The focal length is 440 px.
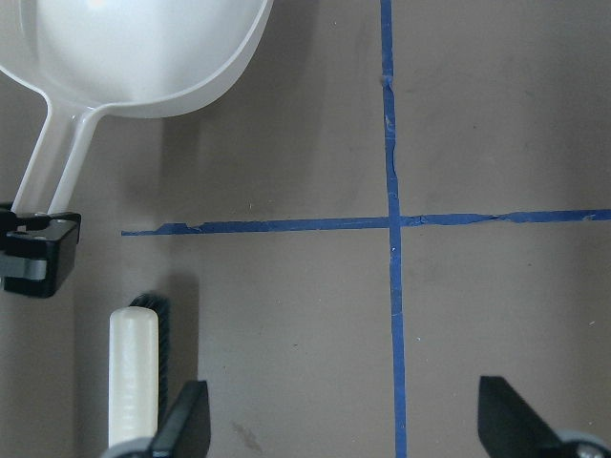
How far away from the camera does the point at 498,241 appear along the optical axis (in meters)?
0.41

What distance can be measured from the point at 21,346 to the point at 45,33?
0.901 feet

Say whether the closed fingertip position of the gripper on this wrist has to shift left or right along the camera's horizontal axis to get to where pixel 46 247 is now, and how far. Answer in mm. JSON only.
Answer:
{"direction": "left", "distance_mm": 130}

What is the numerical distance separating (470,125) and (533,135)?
58 millimetres

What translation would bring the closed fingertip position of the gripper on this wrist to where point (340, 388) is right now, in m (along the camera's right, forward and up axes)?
(0.018, 0.244, -0.088)

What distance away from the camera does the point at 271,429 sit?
1.327ft

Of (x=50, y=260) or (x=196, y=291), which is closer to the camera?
(x=50, y=260)

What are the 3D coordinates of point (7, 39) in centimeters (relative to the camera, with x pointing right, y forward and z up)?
(-22.0, 32.2, 13.9)

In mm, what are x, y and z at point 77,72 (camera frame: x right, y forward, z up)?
(-185, 356, 126)

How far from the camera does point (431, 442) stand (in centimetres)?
40.4

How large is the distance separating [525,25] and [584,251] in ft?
0.70

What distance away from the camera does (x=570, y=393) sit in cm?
40.4

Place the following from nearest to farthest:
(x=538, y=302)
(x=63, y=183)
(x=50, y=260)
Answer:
1. (x=50, y=260)
2. (x=63, y=183)
3. (x=538, y=302)

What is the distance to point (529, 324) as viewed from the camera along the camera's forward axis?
15.93 inches

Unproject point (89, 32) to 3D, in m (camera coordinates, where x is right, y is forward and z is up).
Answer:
(-0.181, 0.367, 0.163)

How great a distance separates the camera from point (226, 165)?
16.00 inches

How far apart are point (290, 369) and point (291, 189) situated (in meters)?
0.17

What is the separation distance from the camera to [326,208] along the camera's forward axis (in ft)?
1.33

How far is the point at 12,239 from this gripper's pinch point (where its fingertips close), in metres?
0.16

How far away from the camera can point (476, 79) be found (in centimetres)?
40.6

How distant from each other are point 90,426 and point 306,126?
338 mm

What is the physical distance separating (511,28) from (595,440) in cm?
38.6

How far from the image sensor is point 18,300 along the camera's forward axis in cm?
40.6

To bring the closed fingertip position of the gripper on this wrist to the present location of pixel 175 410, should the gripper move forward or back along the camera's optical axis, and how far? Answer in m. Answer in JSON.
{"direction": "back", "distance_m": 0.035}

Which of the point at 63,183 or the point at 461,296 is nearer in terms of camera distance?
the point at 63,183

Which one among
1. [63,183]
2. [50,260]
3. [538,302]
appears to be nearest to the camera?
[50,260]
